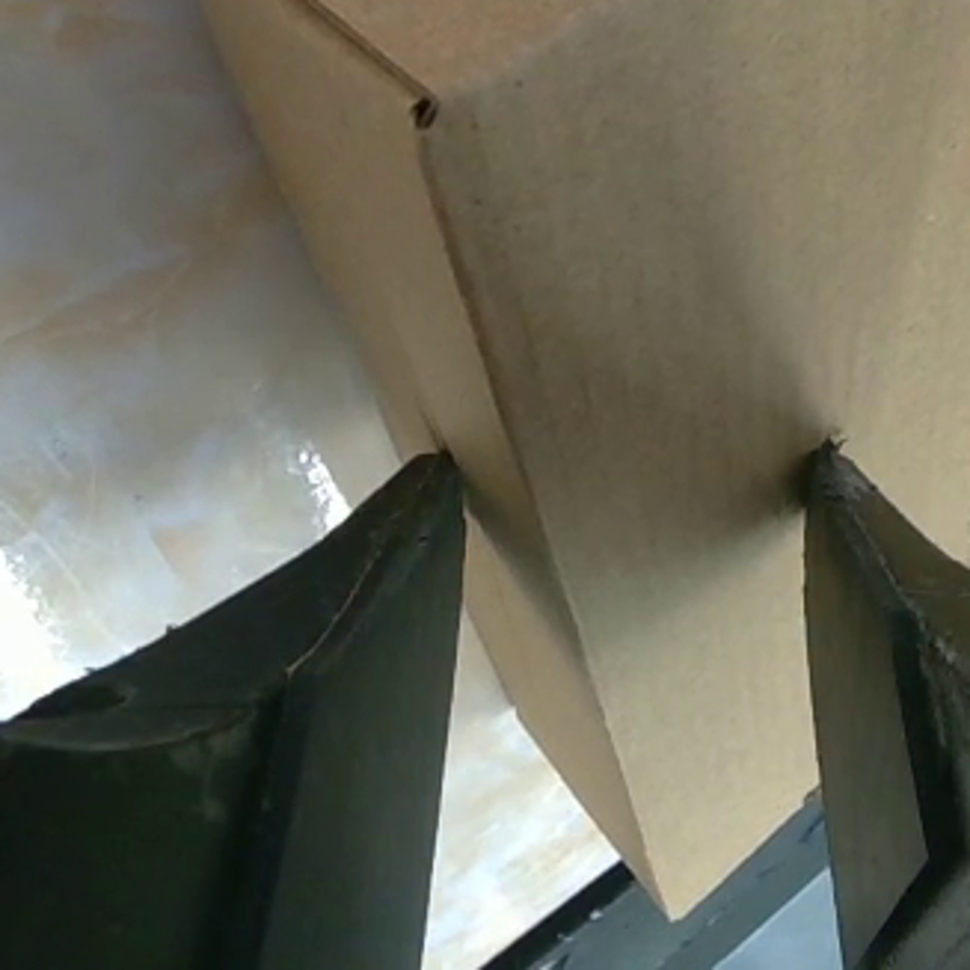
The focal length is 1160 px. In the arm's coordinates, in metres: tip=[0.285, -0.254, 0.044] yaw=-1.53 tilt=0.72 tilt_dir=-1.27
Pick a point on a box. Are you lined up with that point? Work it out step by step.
Box: at (689, 25)
Where the gripper would land if it went straight down: (630, 486)
Error right in the picture ≈ -0.011 m, ignoring height (the point only appears right of the landing spot because of the viewpoint)
Error up in the picture ≈ 0.075 m
Picture right, in the arm's axes = (cos(yaw), sin(yaw)) = (cos(-1.53), sin(-1.53)) = (0.041, -0.999)
Picture up, in the arm's axes = (-sin(yaw), cos(yaw)) = (0.999, 0.041)
Move = error right × picture right + error up × picture up = -0.011 × (0.041, -0.999) + 0.075 × (0.999, 0.041) = (0.074, 0.014) m
Target = tip + move = (0.285, -0.254) + (0.074, 0.014) = (0.359, -0.240) m
Distance to move = √(0.074² + 0.014²) = 0.075 m
Lined up (within 0.02 m)? 0.075 ≥ 0.02, so no
